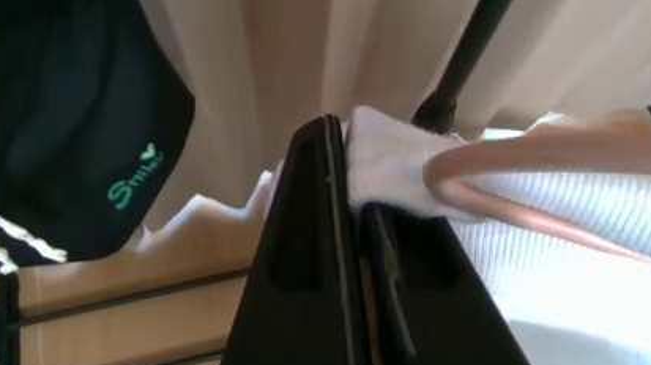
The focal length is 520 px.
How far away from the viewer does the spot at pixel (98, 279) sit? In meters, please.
1.166 m
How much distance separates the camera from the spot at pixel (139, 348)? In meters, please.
1.109 m
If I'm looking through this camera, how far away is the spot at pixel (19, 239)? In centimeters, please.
38.3 cm
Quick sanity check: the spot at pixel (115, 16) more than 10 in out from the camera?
yep
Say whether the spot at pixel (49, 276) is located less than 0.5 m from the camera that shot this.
nope
